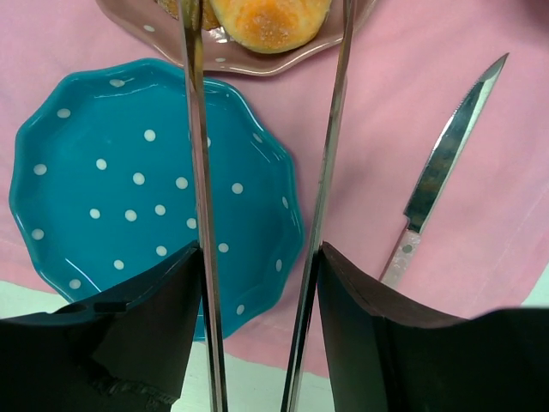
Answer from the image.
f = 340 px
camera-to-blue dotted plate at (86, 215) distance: 23.6 cm.
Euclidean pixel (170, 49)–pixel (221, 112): 4.5 cm.
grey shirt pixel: Grey shirt not found.
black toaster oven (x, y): Can't see any black toaster oven.
